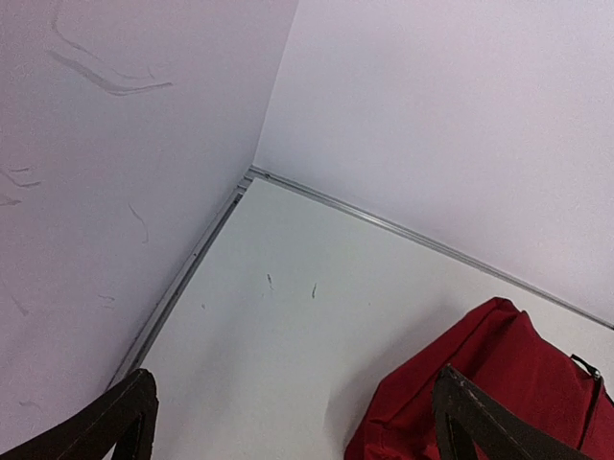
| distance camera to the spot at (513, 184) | 506 mm. |
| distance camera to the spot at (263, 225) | 500 mm. |
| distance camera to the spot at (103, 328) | 246 mm. |
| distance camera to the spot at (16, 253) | 123 mm. |
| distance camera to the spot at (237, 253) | 448 mm. |
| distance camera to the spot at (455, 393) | 80 mm. |
